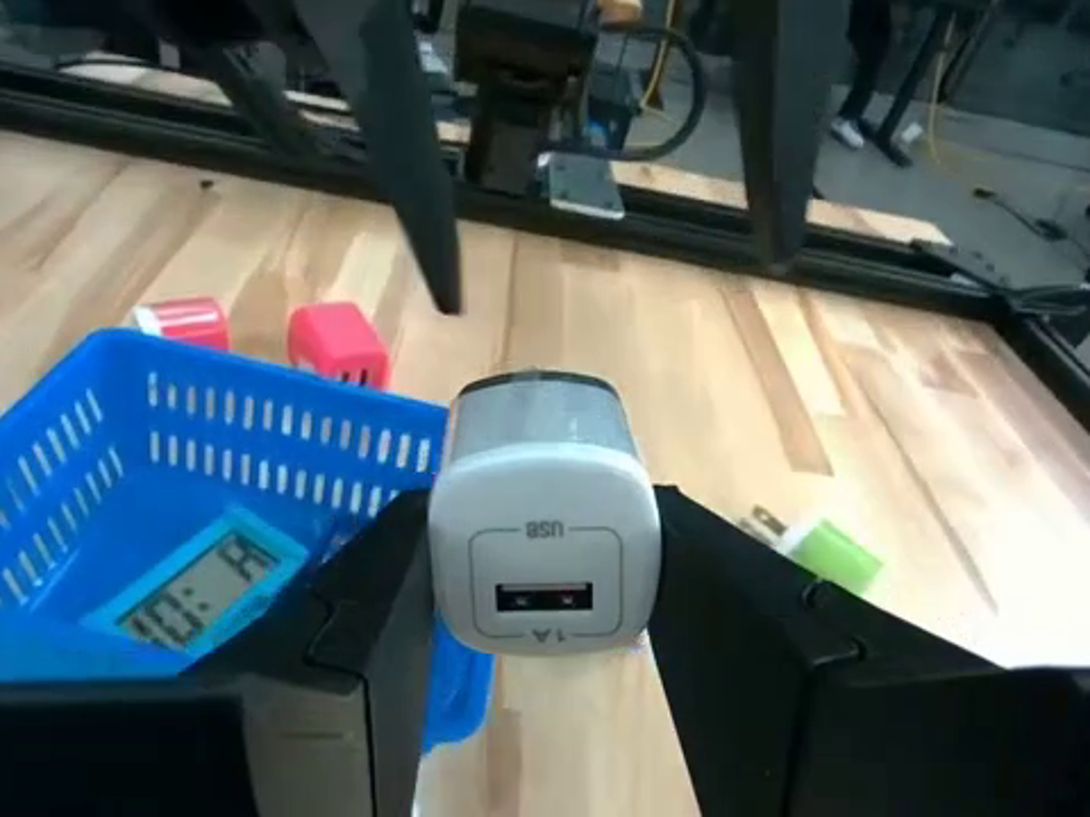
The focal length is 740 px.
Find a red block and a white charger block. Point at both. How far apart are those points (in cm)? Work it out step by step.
Red block: at (337, 350), depth ≈ 30.8 cm
White charger block: at (543, 525), depth ≈ 8.9 cm
Difference across the image ≈ 7.7 cm
Depth difference = 30.8 - 8.9 = 21.9 cm
Straight-line distance = sqrt(difference across the image^2 + depth difference^2) = sqrt(7.7^2 + 21.9^2) = 23.2 cm
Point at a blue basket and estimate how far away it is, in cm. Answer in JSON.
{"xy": [164, 432], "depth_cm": 26.9}
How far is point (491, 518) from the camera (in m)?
0.089
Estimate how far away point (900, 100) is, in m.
3.806
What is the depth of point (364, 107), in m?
0.124
